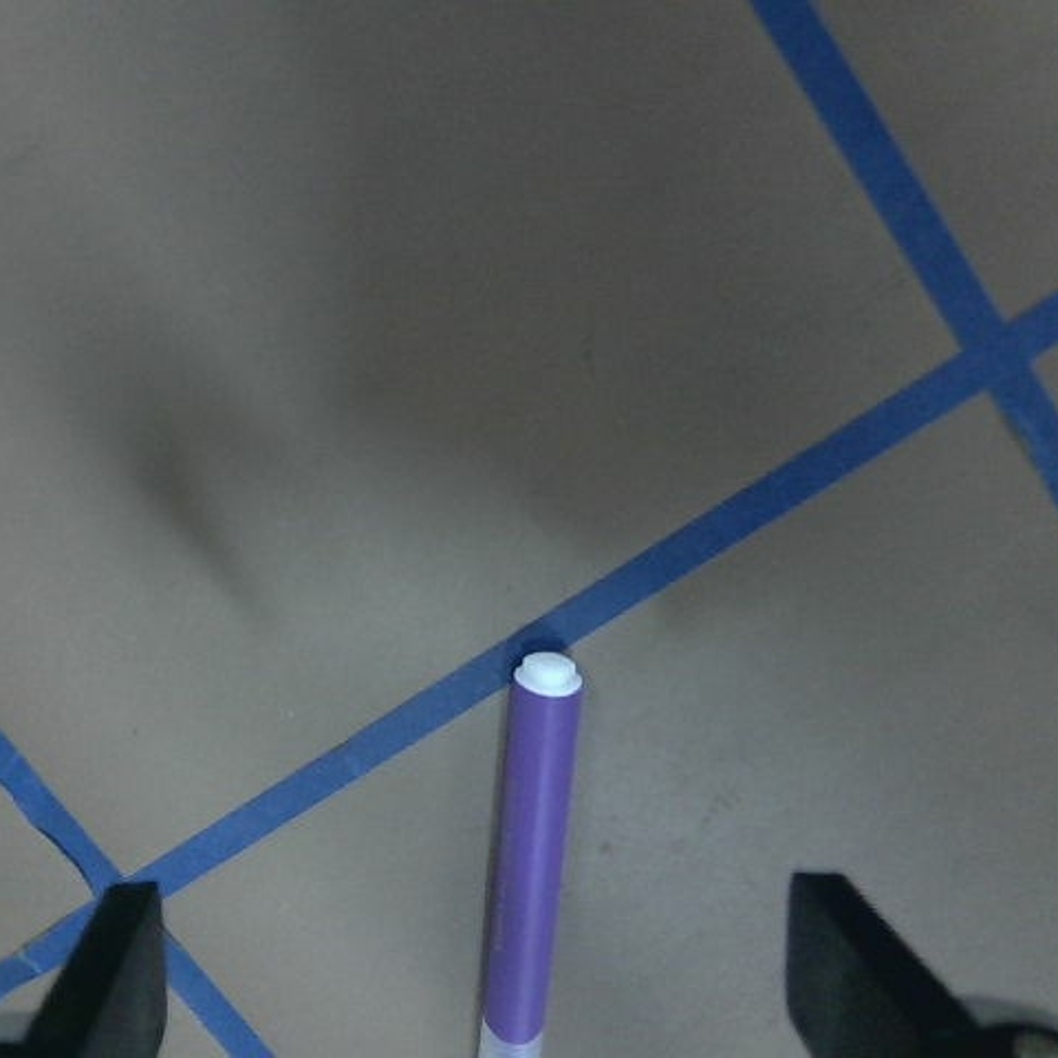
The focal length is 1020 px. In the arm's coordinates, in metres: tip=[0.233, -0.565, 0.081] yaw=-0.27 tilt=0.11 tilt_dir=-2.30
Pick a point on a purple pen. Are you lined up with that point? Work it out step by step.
Purple pen: pixel (547, 688)
Spot straight below the gripper: (461, 702)
Gap right in the image ≈ 0.019 m
Gap up in the image ≈ 0.008 m
Image right, in the arm's axes = (cos(yaw), sin(yaw)) = (cos(-0.27), sin(-0.27)) = (0.964, -0.267)
Image up, in the arm's axes = (-sin(yaw), cos(yaw)) = (0.267, 0.964)
Move = gap right × image right + gap up × image up = 0.019 × (0.964, -0.267) + 0.008 × (0.267, 0.964) = (0.020, 0.003) m
Goal = tip + move = (0.233, -0.565) + (0.020, 0.003) = (0.253, -0.562) m
Distance to move = √(0.020² + 0.003²) = 0.02022 m
Lined up (within 0.02 m)? 0.02022 ≥ 0.02, so no
